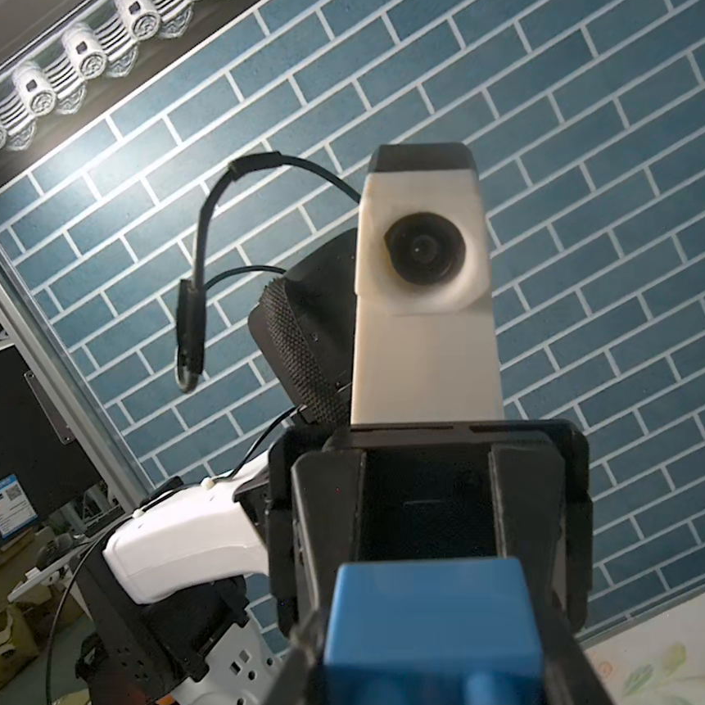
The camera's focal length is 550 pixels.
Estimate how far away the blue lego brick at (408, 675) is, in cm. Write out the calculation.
Actual size ≈ 3.0 cm
Opposite edges: (326, 678), (542, 671)
Size in pixels = sqrt((542 - 326)^2 + (678 - 671)^2) = 216 px
Distance from the camera = focal length * actual size / size in pixels = 550 * 3.0 / 216 = 7.6 cm
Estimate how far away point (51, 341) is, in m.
0.752
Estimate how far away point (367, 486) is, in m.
0.147
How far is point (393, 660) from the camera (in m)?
0.076
